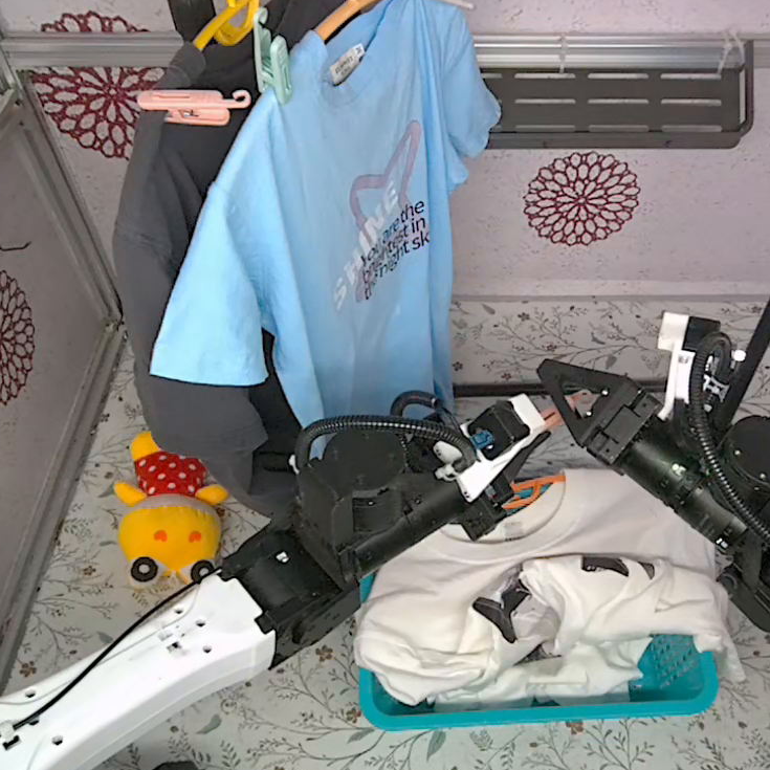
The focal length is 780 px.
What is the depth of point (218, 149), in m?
0.537
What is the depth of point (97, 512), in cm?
99.7
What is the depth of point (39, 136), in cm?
101.6
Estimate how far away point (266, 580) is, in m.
0.539
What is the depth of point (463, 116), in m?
0.853
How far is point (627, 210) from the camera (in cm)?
116.2
